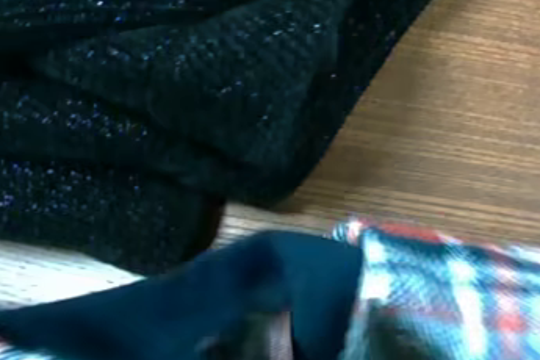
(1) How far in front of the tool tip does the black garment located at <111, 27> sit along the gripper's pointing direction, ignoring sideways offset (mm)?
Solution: 58
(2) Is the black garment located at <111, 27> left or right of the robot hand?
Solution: left
